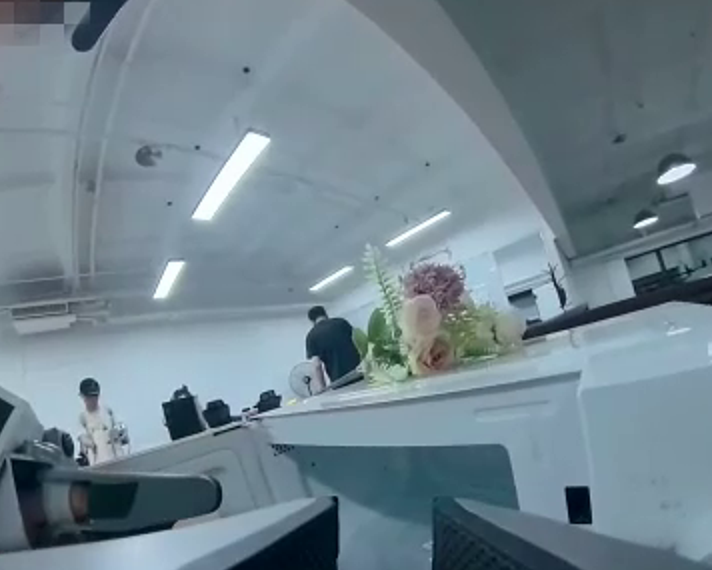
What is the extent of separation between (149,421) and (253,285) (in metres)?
2.956

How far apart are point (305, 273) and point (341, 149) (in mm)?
2818

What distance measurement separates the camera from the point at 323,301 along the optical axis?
20.352 feet

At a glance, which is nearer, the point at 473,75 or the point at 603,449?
the point at 603,449

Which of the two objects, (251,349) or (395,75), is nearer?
(395,75)

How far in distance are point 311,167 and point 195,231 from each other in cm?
181.5

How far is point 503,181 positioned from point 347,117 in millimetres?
2464

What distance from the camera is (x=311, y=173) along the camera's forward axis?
12.002 ft

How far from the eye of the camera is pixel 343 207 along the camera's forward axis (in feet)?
14.363

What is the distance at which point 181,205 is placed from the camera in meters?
3.513

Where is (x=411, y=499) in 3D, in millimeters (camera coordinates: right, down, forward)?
(81, 330, 387)

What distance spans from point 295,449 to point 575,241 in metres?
6.052

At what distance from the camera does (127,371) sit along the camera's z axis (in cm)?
415.0

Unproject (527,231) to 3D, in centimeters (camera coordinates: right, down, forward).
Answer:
(264.8, -94.0, 438.0)

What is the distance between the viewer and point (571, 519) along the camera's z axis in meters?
0.095

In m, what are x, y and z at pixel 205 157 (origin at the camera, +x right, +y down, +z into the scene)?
(-1.575, -1.378, 3.039)

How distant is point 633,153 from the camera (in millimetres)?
3079

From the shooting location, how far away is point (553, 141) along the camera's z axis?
2983mm

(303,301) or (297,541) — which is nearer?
(297,541)

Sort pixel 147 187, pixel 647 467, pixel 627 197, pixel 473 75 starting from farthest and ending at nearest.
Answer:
pixel 627 197 → pixel 147 187 → pixel 473 75 → pixel 647 467

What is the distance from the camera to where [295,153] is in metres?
3.336

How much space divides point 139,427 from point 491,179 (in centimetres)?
647.8

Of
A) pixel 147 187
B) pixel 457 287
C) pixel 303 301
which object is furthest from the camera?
pixel 303 301
